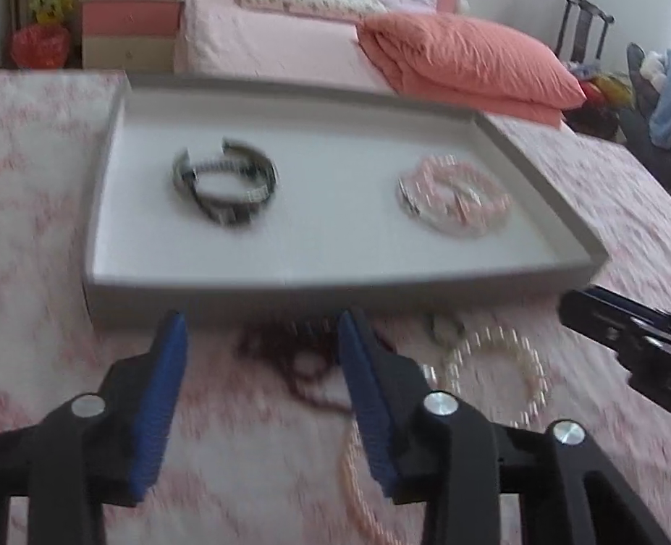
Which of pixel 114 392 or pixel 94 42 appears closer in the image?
pixel 114 392

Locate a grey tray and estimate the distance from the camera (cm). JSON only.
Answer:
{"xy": [339, 292], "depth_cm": 19.9}

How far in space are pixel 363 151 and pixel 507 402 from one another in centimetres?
22.1

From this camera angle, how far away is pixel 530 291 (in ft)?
0.86

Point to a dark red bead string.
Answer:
[300, 362]

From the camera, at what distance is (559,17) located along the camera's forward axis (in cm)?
257.6

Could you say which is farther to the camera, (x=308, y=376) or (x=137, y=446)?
(x=308, y=376)

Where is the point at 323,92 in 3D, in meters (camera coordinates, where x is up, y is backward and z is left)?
(0.149, -0.349, 0.008)

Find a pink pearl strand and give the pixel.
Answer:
[366,493]

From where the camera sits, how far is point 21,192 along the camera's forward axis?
0.22 meters

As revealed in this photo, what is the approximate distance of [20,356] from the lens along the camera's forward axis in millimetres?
156

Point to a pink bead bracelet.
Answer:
(455, 199)

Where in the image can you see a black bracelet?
[226, 183]

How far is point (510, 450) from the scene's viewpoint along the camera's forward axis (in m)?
0.08

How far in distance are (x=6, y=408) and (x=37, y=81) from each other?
317mm

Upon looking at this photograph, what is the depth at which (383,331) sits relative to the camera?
0.23 m

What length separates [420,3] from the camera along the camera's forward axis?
77.94 inches

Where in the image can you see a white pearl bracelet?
(498,373)

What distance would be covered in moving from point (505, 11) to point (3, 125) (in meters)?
3.03

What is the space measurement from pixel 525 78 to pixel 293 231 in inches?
51.57

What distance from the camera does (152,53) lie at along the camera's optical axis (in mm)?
1668

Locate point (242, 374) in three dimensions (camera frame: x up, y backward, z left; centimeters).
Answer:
(-4.5, -18.9, 4.0)

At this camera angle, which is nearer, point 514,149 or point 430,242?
point 430,242
